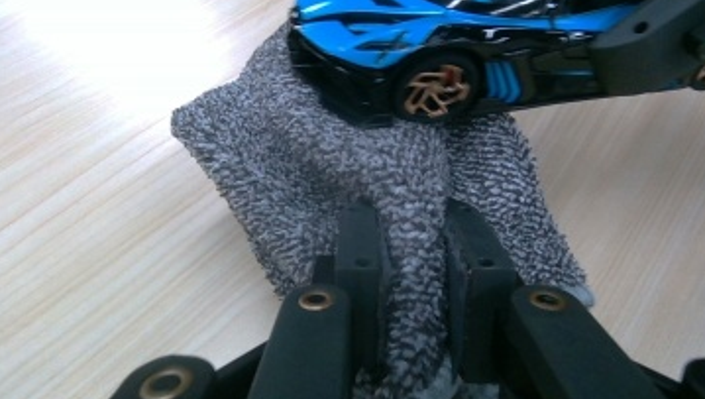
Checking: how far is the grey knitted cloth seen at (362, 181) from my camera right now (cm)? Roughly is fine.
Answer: Around 9 cm.
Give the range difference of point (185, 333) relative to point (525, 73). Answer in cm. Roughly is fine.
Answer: Around 6 cm.
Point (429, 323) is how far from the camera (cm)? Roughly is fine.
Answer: Around 8 cm.
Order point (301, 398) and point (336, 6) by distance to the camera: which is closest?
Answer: Point (301, 398).
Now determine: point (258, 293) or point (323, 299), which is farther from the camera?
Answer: Point (258, 293).
